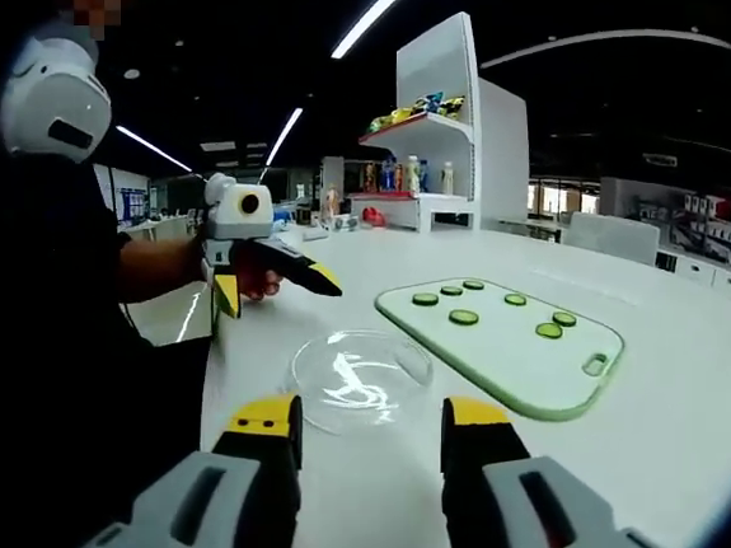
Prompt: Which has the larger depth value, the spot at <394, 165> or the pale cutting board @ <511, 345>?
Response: spot at <394, 165>

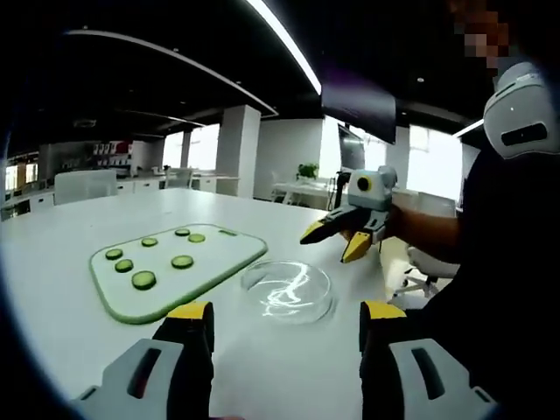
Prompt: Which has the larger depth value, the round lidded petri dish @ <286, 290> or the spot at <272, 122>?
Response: spot at <272, 122>

